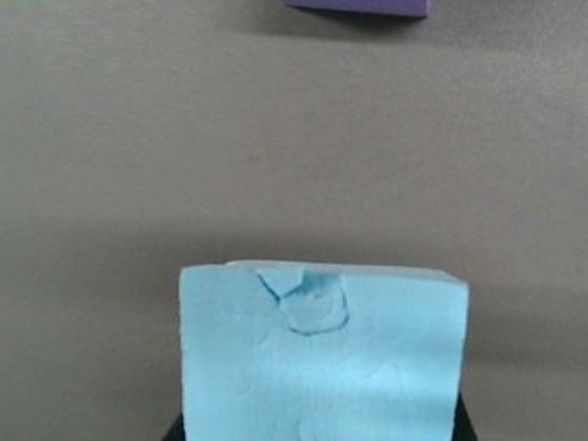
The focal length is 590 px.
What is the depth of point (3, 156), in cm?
26.7
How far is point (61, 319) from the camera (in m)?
0.272
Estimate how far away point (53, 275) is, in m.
0.270
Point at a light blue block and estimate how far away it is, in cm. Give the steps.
Pixel: (322, 370)
Endpoints: (184, 403), (452, 419)
Size in the image = √((452 − 184)² + (419 − 403)²) = 268 px
Physical size ≈ 5.4 cm
Distance = focal length × physical size / size in the image = 590 × 5.4 / 268 = 11.9 cm
